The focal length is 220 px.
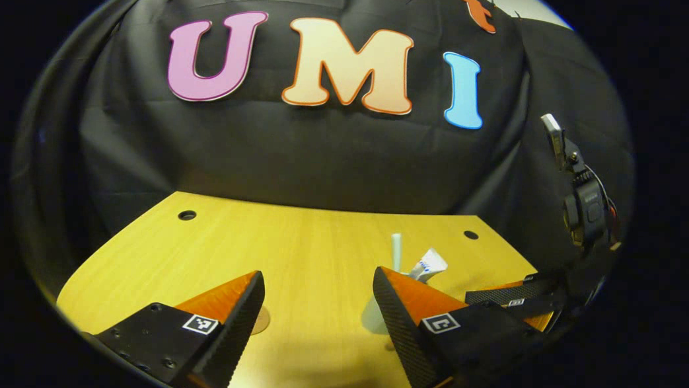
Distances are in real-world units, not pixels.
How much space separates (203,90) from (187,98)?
5.7cm

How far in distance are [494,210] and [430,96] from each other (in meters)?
0.557

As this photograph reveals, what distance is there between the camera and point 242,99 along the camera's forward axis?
431mm

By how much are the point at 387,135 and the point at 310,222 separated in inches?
12.99

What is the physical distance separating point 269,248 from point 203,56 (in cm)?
57.5

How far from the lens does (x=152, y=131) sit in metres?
0.405

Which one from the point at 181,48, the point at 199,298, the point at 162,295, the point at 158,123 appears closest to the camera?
the point at 199,298

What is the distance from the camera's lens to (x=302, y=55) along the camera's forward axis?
1.320ft

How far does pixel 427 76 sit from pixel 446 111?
4.99 inches

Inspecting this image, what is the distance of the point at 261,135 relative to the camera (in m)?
0.489

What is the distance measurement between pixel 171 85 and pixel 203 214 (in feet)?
1.402

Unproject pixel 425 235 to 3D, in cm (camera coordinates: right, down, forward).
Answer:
(22.4, 13.0, 54.0)

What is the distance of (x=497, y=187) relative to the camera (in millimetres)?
658

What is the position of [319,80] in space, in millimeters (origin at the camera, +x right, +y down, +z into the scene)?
(-54, -312, 442)

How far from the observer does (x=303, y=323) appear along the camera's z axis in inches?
9.88

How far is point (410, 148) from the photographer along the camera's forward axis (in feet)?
1.841

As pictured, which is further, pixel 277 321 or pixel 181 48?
pixel 181 48

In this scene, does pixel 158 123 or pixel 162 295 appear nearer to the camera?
pixel 162 295

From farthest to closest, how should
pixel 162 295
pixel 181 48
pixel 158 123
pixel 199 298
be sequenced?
pixel 158 123, pixel 181 48, pixel 162 295, pixel 199 298

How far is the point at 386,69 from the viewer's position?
1.485ft

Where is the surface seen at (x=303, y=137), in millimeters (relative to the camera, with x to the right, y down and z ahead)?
(-102, -162, 511)

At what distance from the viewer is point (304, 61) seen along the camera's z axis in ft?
1.347

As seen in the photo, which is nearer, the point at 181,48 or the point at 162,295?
the point at 162,295
